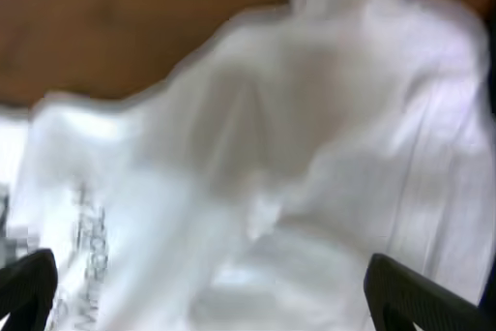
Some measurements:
The white garment at column 218, row 192 lies at roughly 215 millimetres from the camera.
